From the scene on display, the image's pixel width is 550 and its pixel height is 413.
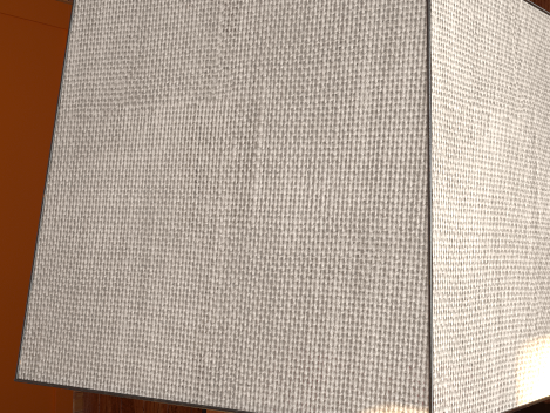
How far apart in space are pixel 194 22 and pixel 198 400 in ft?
0.78

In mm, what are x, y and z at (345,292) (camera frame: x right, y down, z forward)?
(40, 49, 587)

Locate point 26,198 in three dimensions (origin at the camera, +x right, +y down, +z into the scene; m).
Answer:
(-0.95, -0.03, 4.04)

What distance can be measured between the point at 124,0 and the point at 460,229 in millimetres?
280

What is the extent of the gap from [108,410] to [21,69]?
138 centimetres

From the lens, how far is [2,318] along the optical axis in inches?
155

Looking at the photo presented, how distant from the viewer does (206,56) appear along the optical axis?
663 mm

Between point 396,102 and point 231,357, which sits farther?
point 231,357

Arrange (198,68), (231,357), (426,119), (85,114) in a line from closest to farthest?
(426,119) < (231,357) < (198,68) < (85,114)

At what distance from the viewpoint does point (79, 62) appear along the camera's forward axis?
0.72m

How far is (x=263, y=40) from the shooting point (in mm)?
640

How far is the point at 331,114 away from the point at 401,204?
7 cm

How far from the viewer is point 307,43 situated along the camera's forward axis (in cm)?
62

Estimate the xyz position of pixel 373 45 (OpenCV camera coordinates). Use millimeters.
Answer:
(57, -92, 595)

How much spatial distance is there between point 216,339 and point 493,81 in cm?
24

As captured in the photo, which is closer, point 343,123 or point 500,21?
point 343,123

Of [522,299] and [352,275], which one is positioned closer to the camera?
[352,275]

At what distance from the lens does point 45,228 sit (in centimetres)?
72

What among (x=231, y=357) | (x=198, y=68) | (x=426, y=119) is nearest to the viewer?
(x=426, y=119)

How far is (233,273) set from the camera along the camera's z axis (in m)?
0.63

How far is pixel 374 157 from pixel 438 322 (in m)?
0.10

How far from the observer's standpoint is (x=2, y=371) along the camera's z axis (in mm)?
3950

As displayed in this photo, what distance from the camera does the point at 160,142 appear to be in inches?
26.6
